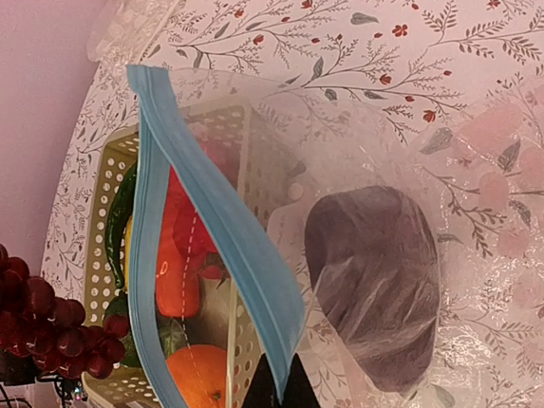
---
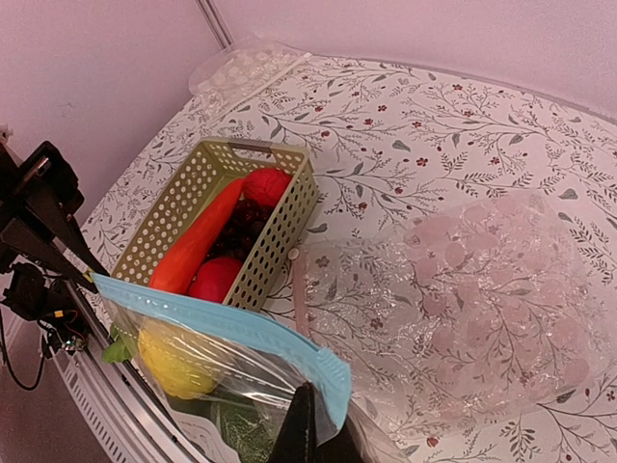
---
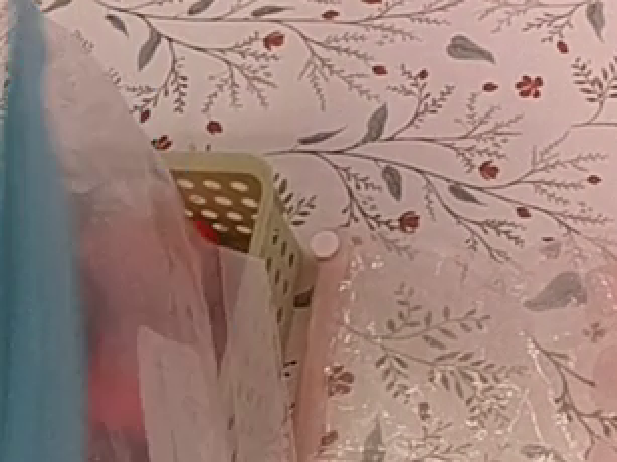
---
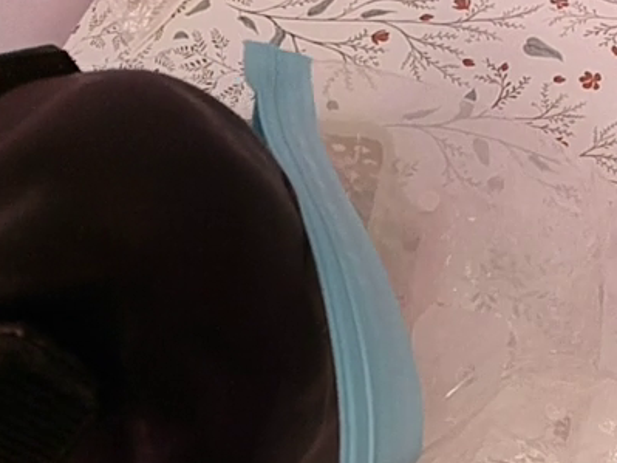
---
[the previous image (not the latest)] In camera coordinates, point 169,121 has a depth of 0.447 m.
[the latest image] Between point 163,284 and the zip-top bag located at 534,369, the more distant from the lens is the zip-top bag located at 534,369.
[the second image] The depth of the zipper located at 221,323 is 0.116 m.
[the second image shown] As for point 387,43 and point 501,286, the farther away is point 387,43.
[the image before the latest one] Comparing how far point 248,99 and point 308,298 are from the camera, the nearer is point 308,298.
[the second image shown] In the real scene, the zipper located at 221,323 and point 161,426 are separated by 0.360 m, point to point.
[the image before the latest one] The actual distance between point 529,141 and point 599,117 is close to 0.045 m.
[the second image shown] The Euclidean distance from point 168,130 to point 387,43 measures 0.530 m.
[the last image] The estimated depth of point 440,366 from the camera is 0.304 m.
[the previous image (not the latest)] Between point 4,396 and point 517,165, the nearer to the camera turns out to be point 4,396.
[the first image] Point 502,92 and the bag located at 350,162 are 0.151 m apart.
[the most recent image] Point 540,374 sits 0.279 m from the camera.
